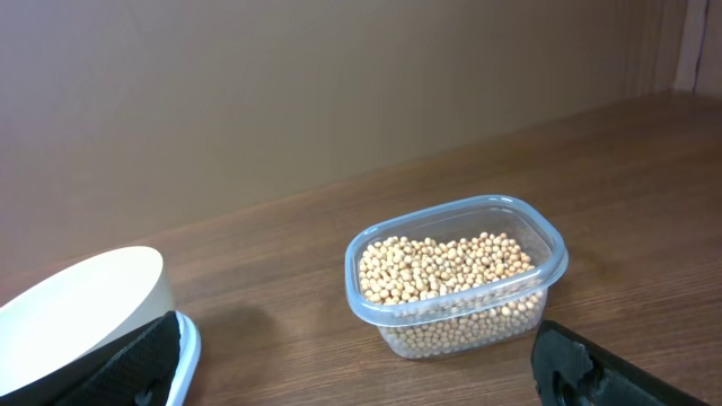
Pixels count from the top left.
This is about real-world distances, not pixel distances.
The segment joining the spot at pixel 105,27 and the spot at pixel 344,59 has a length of 32.9 centimetres.
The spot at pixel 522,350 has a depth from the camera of 27.1 centimetres.
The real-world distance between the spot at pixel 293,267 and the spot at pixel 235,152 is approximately 24.9 centimetres.
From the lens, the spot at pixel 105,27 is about 49.4 centimetres away.
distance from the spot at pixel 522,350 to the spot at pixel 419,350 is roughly 7.7 centimetres
